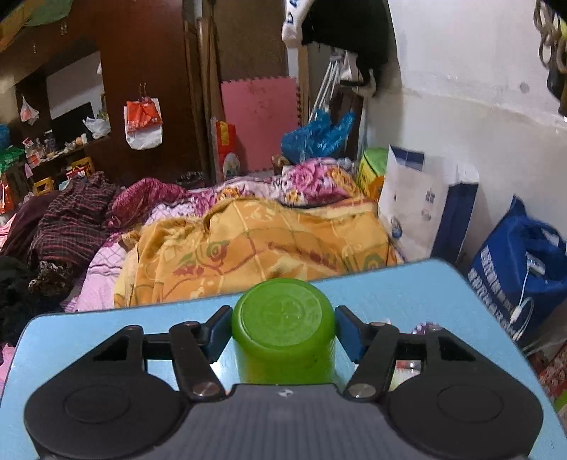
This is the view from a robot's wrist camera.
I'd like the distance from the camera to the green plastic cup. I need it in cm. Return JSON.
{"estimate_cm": 12.4}
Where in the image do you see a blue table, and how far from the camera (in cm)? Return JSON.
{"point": [408, 283], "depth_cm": 27.7}
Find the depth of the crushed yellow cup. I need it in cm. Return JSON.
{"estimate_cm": null}
